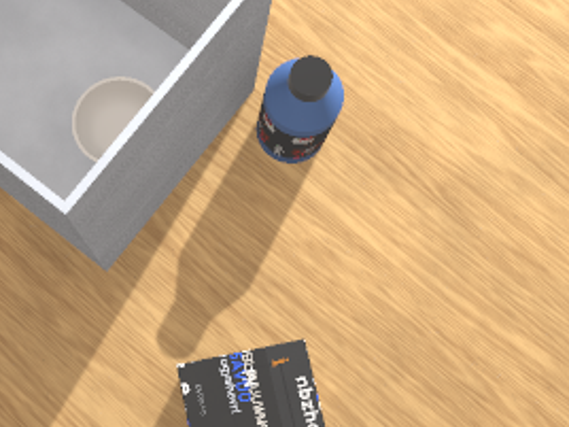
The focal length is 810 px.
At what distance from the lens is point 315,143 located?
2.118 feet

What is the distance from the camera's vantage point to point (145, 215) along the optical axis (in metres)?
0.640

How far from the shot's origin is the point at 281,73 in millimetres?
604

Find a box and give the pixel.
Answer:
(253, 413)

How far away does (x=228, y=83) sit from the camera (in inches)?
23.30

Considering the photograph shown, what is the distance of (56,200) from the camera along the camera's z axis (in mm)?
439

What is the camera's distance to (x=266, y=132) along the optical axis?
64.9 centimetres

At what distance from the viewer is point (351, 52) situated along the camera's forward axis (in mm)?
717

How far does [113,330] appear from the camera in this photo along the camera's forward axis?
0.642 m
